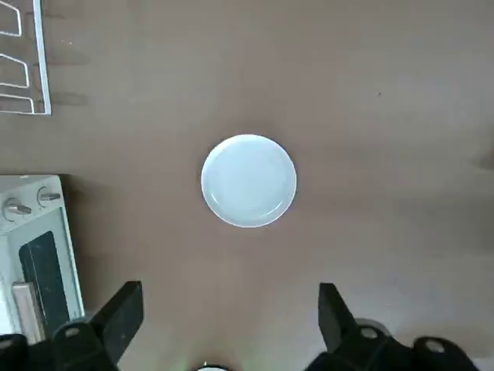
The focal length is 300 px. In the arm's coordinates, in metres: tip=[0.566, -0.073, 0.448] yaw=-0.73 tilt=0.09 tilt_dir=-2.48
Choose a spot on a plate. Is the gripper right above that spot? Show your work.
Plate: pixel (248, 175)
Spot straight below the gripper: (251, 168)
Gap right in the picture ≈ -0.007 m
Gap up in the picture ≈ -0.015 m
Picture right, in the arm's axes = (cos(yaw), sin(yaw)) = (cos(-0.73), sin(-0.73)) = (0.745, -0.667)
Picture up, in the arm's axes = (-sin(yaw), cos(yaw)) = (0.667, 0.745)
Move = gap right × picture right + gap up × picture up = -0.007 × (0.745, -0.667) + (-0.015) × (0.667, 0.745) = (-0.015, -0.007) m
New position = tip + move = (0.566, -0.073) + (-0.015, -0.007) = (0.551, -0.080) m
Length of the move = √((-0.015)² + (-0.007)²) = 0.017 m
Lined up (within 0.02 m)? 0.017 < 0.02, so yes
